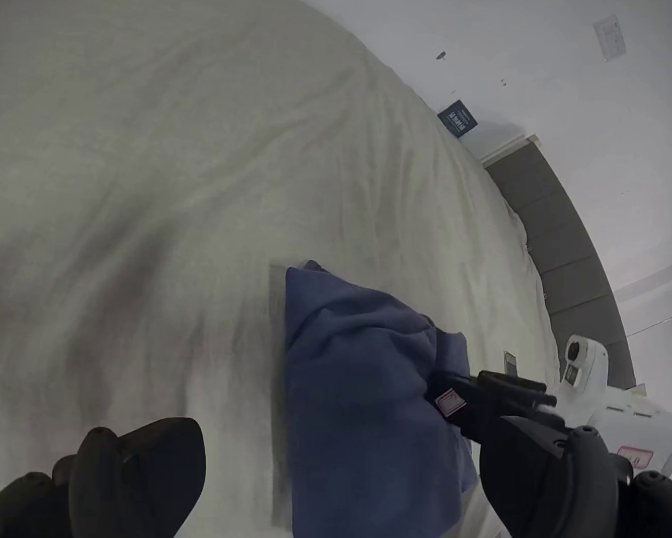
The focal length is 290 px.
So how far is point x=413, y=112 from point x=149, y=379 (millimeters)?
Approximately 765 millimeters.
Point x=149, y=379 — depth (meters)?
0.106 meters from the camera.
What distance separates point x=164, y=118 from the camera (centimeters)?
The depth is 16.0 centimeters.
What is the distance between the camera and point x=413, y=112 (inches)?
About 25.8 inches from the camera.
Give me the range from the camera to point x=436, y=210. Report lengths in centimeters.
That's 43.8 centimeters.
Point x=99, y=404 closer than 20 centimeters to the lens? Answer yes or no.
yes
